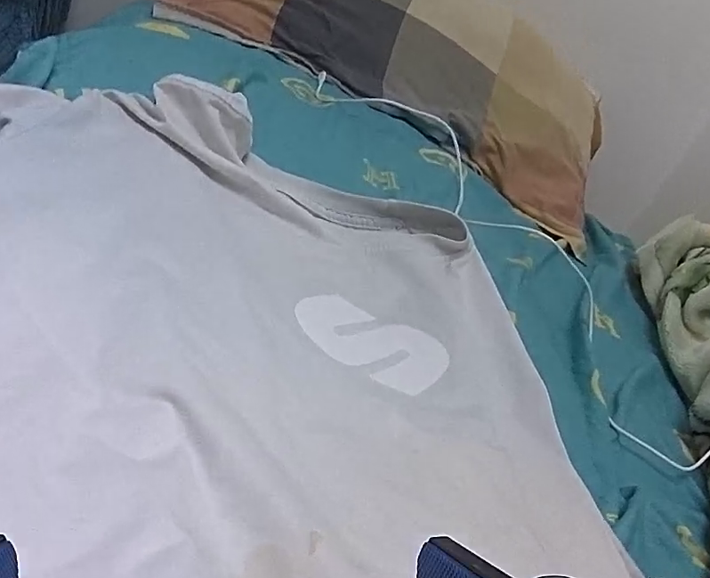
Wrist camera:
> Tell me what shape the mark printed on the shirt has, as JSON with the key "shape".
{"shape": "S-like"}
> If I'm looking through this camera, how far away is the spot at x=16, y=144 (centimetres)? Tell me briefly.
About 31.6cm.
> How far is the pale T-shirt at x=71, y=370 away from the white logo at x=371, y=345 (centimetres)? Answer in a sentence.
I get 19.2cm.
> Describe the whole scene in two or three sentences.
A pale grey shirt with a white mark on it lies spread out on a bed with a teal, yellow-patterned sheet. A checked pillow rests at the head of the bed, a thin white cable runs across the sheet, and a pale green bundle of cloth sits at the right. Dark blue gripper fingers show at the bottom edge.
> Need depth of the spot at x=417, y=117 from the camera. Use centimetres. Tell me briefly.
Looks like 92.6cm.
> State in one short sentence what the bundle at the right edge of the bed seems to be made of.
It seems to be made of soft, fuzzy fabric.
